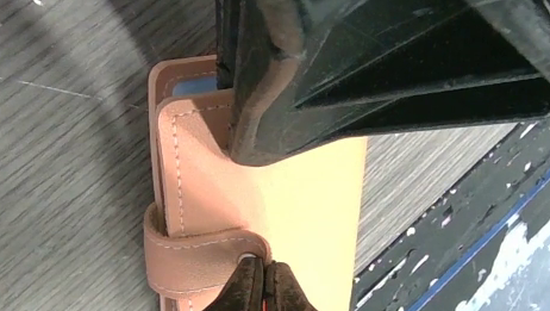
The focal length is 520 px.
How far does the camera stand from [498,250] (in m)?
0.31

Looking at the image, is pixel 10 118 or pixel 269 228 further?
pixel 269 228

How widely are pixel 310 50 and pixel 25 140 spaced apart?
9.0cm

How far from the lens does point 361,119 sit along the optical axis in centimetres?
12.1

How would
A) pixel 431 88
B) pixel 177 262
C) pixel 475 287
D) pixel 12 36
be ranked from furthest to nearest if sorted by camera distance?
pixel 475 287
pixel 177 262
pixel 12 36
pixel 431 88

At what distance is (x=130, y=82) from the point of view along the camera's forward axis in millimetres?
138

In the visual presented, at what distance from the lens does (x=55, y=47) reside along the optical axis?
123 mm

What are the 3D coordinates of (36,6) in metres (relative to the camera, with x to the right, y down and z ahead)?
(-0.054, -0.033, 0.118)

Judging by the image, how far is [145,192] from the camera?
15.4cm

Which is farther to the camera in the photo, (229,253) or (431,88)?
(229,253)

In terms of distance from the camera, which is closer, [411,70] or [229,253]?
[411,70]

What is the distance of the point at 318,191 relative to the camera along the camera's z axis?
0.16 meters

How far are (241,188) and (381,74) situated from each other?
0.194ft

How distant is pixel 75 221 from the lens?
0.14m

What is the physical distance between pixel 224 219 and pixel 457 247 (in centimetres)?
18.9

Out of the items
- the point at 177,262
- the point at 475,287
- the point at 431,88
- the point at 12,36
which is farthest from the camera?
the point at 475,287

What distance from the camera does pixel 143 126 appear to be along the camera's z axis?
0.14 m

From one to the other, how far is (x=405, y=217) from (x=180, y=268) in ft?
0.45

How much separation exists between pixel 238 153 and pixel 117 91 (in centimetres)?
3.8

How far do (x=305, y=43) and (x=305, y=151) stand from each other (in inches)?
2.88

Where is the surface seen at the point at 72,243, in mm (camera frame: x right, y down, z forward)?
(-59, 26, 146)

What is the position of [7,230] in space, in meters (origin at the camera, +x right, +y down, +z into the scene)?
(-0.071, 0.020, 0.133)

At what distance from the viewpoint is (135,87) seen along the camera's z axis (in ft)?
0.46
